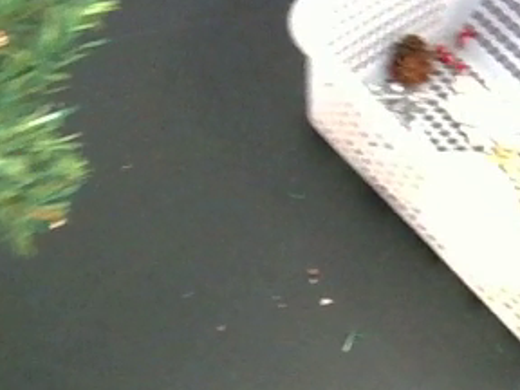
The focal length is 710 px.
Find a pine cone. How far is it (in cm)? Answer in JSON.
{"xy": [412, 67], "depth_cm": 58.7}
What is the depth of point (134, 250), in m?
0.489
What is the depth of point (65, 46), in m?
0.294
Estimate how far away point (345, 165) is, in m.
0.567
